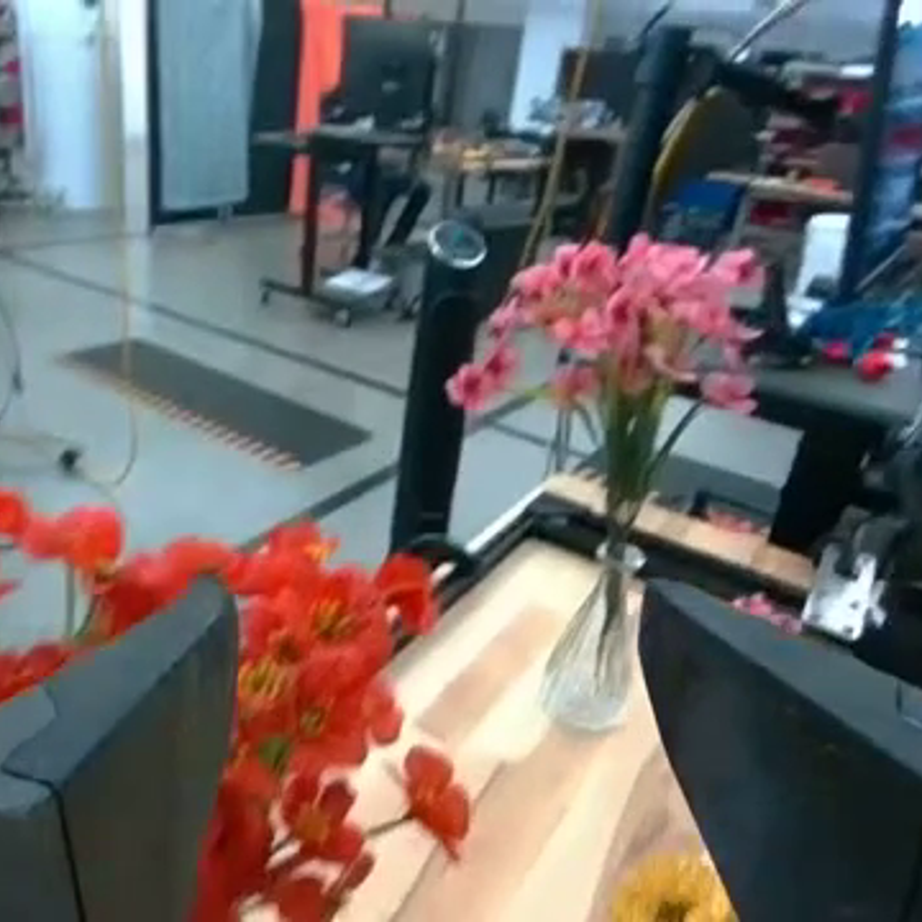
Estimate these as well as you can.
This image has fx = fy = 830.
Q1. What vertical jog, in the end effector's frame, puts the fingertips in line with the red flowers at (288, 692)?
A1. Nudge it 7.9 cm down.

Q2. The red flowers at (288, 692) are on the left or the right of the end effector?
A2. Should be left.

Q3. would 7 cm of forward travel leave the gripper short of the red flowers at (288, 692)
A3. Yes

